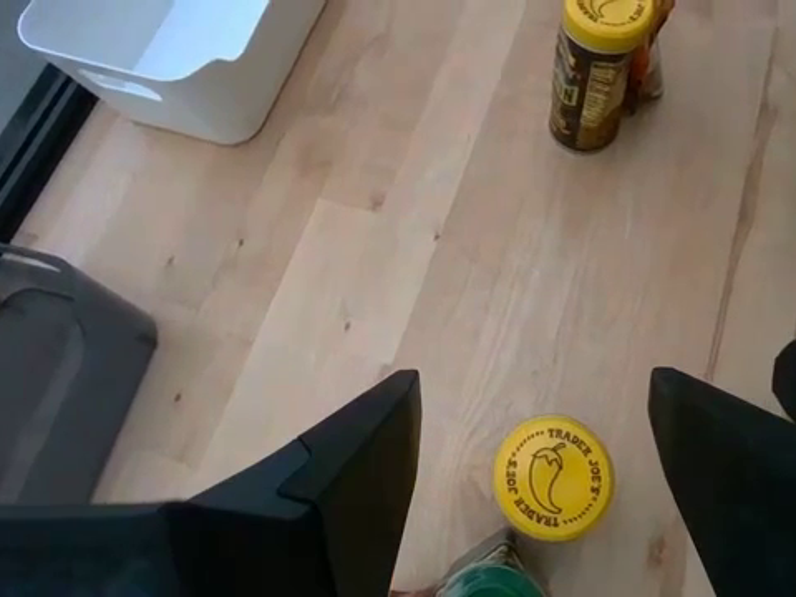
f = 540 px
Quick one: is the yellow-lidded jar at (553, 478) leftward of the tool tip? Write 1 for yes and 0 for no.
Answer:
0
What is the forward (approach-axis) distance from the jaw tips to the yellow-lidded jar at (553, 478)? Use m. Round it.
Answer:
Approx. 0.08m
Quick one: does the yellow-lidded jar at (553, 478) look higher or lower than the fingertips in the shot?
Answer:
Lower
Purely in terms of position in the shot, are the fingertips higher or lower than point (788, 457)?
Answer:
Higher
